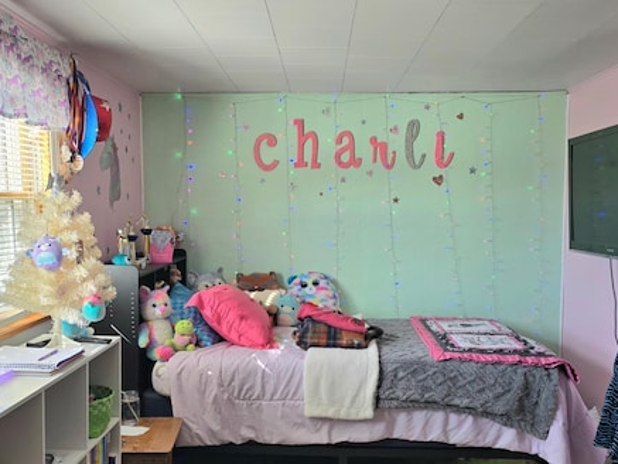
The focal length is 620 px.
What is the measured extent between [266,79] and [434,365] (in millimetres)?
2022

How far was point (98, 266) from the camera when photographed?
7.97 feet

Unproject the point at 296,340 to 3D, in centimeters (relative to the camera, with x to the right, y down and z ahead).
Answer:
(-7, 58, 327)

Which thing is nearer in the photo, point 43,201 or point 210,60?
point 43,201

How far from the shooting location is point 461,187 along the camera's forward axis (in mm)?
4277

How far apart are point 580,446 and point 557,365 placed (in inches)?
16.3

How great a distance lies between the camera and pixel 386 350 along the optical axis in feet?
10.5

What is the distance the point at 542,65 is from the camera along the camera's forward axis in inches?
136

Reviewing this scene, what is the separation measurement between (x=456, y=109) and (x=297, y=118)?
3.55 ft

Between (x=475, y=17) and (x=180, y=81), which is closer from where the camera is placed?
(x=475, y=17)

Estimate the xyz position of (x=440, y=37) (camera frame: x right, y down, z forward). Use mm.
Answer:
(604, -891, 2884)

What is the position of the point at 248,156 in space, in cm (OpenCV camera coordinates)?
(-43, -53, 432)

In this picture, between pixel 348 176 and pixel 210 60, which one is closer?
pixel 210 60

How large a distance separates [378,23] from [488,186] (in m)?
1.96

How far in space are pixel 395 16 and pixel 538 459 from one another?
2.17 metres

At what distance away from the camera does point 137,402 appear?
3.05 meters

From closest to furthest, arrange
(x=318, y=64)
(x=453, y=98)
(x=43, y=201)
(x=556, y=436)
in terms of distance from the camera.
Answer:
1. (x=43, y=201)
2. (x=556, y=436)
3. (x=318, y=64)
4. (x=453, y=98)

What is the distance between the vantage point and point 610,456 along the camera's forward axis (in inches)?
92.9

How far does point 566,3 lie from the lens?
2.39 m

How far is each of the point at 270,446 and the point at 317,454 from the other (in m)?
0.24

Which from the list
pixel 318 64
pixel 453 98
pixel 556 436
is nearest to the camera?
pixel 556 436

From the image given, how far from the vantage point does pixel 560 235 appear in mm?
4260

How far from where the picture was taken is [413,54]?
321 centimetres
